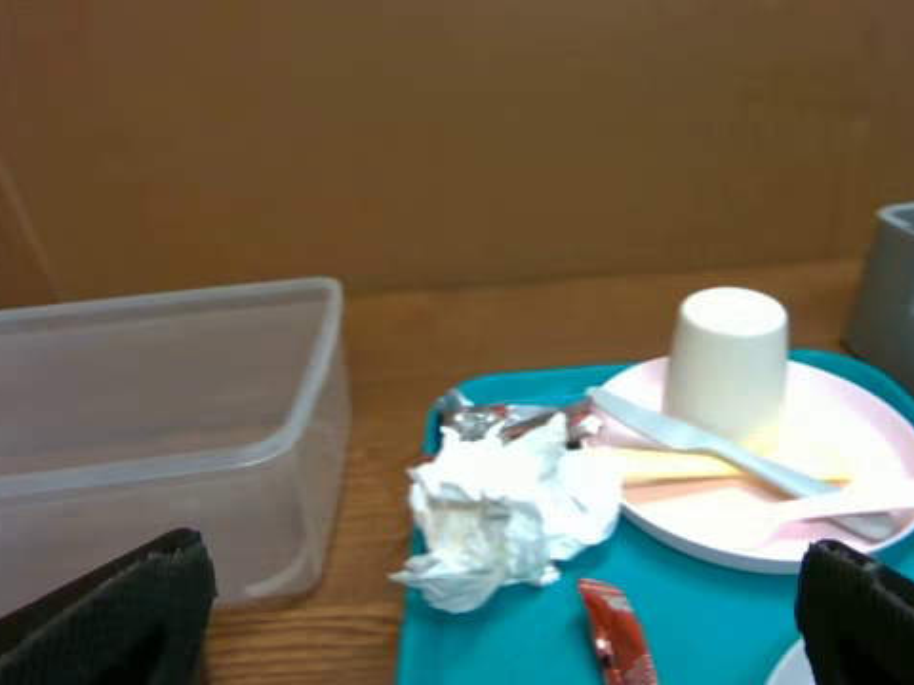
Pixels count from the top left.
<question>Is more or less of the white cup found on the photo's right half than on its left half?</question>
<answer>More.</answer>
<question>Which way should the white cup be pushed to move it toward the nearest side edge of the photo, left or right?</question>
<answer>Right.</answer>
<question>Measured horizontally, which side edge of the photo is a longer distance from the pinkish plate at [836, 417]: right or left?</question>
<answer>Left.</answer>
